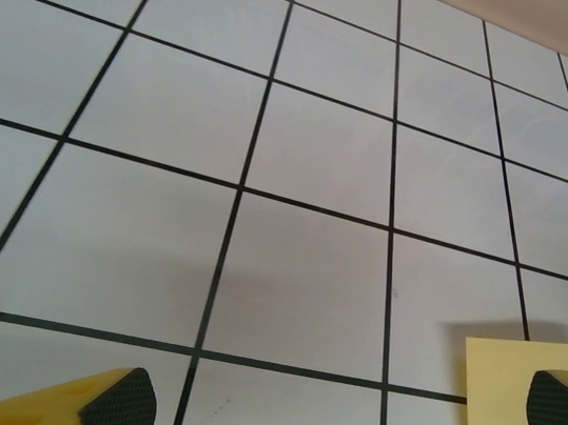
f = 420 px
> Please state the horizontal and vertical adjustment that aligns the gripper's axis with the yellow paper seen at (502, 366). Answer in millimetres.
93 millimetres right and 98 millimetres down.
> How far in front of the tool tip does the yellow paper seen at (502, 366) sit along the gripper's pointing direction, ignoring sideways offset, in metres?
0.110 metres.
